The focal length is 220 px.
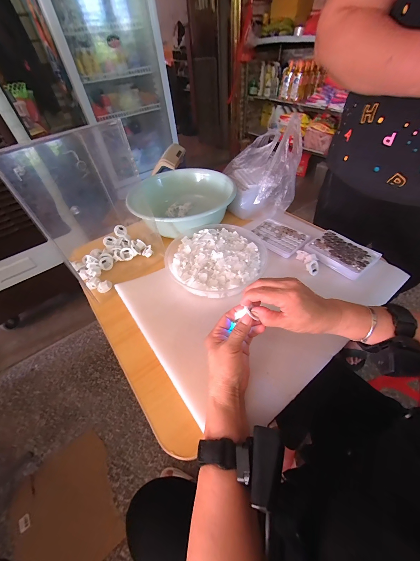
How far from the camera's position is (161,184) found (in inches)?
26.84

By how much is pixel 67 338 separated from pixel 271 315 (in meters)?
1.333

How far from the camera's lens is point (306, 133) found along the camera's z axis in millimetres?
2120

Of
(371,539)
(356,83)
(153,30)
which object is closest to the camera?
(371,539)

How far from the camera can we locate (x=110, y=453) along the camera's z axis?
0.895 m

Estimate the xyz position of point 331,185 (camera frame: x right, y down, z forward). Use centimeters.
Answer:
(33.0, -25.9, 60.4)

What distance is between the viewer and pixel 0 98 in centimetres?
76.6

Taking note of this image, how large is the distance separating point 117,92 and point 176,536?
7.053 feet

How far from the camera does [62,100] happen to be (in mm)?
1654

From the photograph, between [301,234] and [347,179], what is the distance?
0.177m

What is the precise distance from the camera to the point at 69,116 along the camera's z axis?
67.91 inches

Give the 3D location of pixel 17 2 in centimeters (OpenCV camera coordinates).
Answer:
(-119.3, -171.9, 137.4)

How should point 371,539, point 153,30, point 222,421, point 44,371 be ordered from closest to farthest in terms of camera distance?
point 371,539 → point 222,421 → point 44,371 → point 153,30

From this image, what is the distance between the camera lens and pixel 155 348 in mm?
377

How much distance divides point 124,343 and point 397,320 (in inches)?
16.80

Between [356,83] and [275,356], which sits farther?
[356,83]

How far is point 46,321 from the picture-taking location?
1.322 metres

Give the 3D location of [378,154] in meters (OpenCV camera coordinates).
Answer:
(0.363, -0.272, 0.479)

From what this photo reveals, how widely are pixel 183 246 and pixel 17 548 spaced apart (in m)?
1.115

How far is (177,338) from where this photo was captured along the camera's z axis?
1.283 ft

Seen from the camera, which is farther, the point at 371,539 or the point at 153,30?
the point at 153,30

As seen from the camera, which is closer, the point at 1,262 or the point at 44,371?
the point at 1,262

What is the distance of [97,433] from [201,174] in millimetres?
1104
